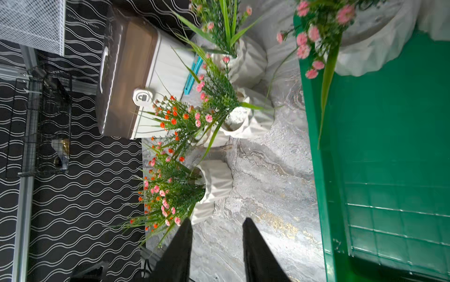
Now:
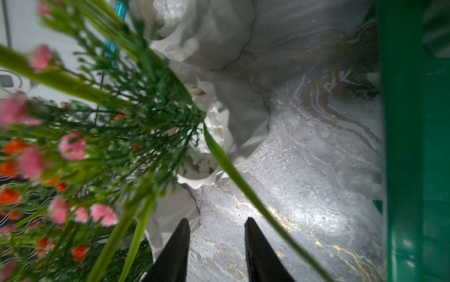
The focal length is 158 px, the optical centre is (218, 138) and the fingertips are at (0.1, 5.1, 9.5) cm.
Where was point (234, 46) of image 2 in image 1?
[257, 77]
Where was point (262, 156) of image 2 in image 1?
[271, 133]
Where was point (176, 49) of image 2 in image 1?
[230, 77]
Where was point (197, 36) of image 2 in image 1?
[238, 73]
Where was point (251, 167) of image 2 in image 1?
[265, 141]
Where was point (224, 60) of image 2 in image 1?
[252, 83]
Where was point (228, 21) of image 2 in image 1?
[253, 67]
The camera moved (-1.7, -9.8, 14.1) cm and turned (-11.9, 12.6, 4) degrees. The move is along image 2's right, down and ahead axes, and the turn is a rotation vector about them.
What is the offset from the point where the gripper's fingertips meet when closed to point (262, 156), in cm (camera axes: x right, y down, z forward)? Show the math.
In image 1: (271, 133)
Lens distortion: small
With the camera's turn undone = (271, 133) rotated by (11.9, -12.6, -4) degrees = (234, 98)
Parallax in y = 98 - 156 = -58 px
Pixels from centre = 98 - 138 = -40 px
Depth = (focal length · move down - pixels from centre · move ahead) / parallax = (158 · (-9.8) - (-40) · 14.1) / (-58) = (-1548.4 - (-564)) / (-58) = -984.4 / (-58) = 17.0 cm
Right of the camera = (x - centre x) · depth / focal length = (262 - 218) · 17.0 / 158 = 4.7 cm
Down from the camera = (y - centre y) · depth / focal length = (156 - 138) · 17.0 / 158 = 1.9 cm
From the fingertips = (right, down, depth) - fingertips = (4.7, 1.9, 17.0) - (0.1, 5.1, 9.5) = (4.6, -3.2, 7.5) cm
Between the fingers? no
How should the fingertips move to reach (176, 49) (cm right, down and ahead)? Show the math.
In image 1: (230, 77)
Lens distortion: small, but non-square pixels can throw off triangulation
Depth ≈ 12.5 cm
Right of the camera ≈ -3.3 cm
Down from the camera ≈ -6.6 cm
From the fingertips = (right, down, depth) - fingertips = (-3.3, -6.6, 12.5) - (0.1, 5.1, 9.5) = (-3.4, -11.7, 3.0) cm
Between the fingers? no
